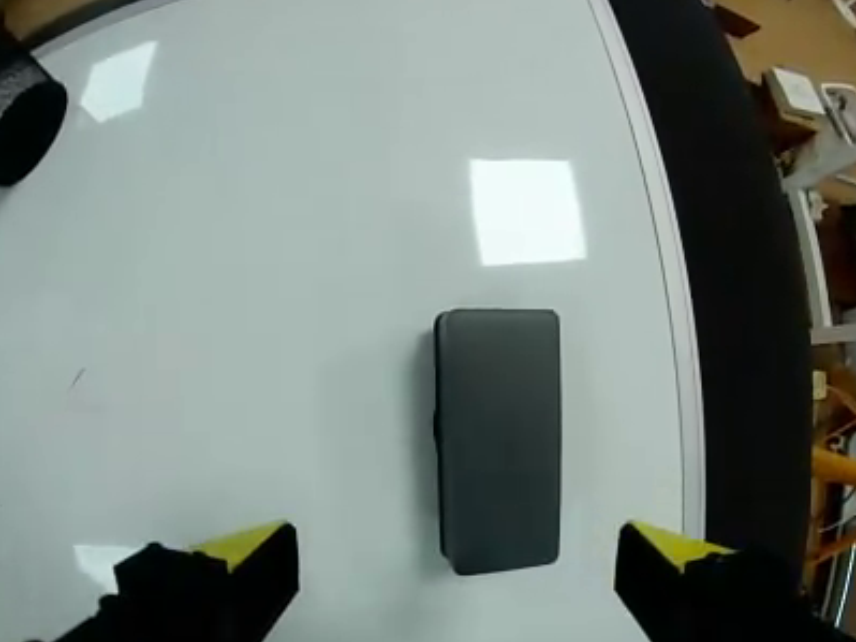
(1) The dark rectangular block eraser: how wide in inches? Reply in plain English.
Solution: Best guess: 2.0 inches.
